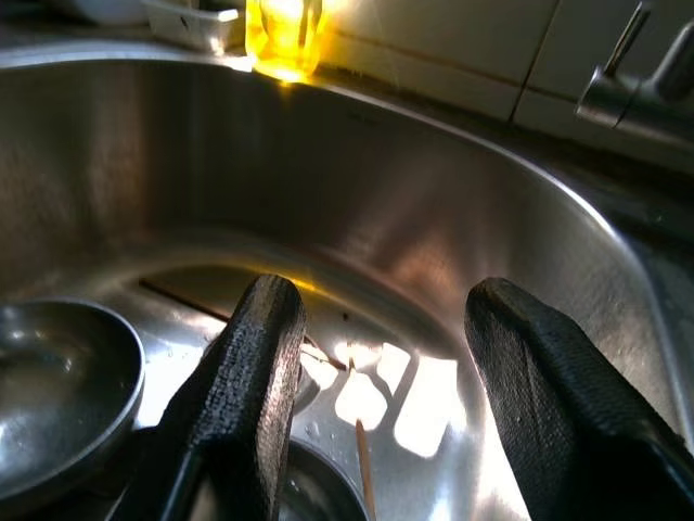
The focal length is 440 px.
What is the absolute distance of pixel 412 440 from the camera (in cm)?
35.4

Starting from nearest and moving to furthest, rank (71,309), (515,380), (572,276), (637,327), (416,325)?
1. (515,380)
2. (637,327)
3. (572,276)
4. (71,309)
5. (416,325)

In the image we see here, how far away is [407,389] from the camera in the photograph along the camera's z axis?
39.3 centimetres

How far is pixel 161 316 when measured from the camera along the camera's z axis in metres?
0.414

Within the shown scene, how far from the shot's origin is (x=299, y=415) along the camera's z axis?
0.359 meters

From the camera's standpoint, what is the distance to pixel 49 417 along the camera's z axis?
0.293 meters

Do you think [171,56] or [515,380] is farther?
[171,56]

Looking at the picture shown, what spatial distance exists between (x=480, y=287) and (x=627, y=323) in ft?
0.497

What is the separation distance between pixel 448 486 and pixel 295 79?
1.181 feet

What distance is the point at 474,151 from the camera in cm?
34.9

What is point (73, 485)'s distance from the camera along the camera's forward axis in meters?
0.268

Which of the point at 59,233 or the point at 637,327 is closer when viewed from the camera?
the point at 637,327

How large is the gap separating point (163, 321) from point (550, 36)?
409 mm

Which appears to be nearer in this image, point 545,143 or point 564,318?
point 564,318

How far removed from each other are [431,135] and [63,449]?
0.345 m

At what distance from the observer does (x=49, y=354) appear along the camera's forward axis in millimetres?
320

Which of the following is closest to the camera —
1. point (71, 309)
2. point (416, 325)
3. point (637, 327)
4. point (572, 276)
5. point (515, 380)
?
point (515, 380)

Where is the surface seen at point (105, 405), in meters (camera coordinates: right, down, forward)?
(-0.167, 0.103, 0.305)

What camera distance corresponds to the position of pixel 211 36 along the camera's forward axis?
415 mm

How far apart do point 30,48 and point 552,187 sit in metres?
0.401

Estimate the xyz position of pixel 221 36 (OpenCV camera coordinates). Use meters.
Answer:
(-0.120, -0.211, 0.421)

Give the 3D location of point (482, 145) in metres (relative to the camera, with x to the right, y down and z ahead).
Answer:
(0.105, -0.086, 0.345)

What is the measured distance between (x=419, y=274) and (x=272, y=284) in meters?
0.363
